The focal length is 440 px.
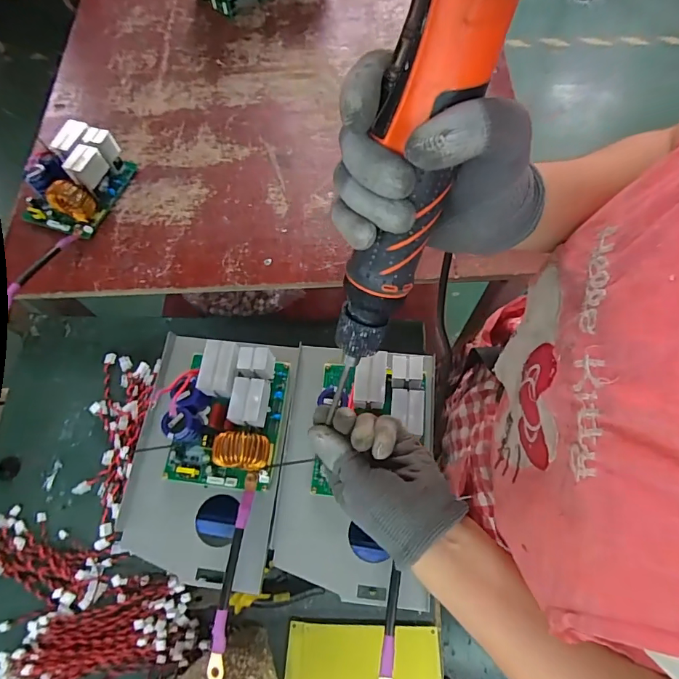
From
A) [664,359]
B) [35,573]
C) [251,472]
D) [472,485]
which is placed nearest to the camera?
[664,359]

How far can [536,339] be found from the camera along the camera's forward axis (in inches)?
11.70

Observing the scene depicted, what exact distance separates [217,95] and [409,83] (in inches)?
26.99

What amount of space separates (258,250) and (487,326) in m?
0.336

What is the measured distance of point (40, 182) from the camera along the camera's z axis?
2.112 ft

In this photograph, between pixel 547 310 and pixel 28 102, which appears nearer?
pixel 547 310

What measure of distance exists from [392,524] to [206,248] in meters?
0.483

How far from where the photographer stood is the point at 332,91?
733 millimetres

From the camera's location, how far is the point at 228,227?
0.648 meters

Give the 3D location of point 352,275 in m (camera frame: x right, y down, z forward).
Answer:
(0.007, -0.037, 0.253)

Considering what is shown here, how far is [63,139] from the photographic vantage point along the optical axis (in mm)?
627

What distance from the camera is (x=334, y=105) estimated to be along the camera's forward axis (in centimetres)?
71.9

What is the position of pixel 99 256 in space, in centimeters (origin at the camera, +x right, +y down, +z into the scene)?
(-34.9, -12.1, 63.7)

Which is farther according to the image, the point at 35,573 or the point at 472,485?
the point at 35,573

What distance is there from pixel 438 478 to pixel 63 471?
20.66 inches

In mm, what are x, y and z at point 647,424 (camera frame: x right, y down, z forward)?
(129, 36, 184)

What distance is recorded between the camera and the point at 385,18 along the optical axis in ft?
2.659

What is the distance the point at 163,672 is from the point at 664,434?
575 mm

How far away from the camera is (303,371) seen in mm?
537

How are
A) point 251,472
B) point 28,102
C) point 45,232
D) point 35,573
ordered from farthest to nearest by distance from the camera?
1. point 28,102
2. point 45,232
3. point 35,573
4. point 251,472

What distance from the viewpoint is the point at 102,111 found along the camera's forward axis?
75.3 cm

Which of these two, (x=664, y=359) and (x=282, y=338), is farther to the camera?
(x=282, y=338)

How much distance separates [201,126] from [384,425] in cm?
62.5
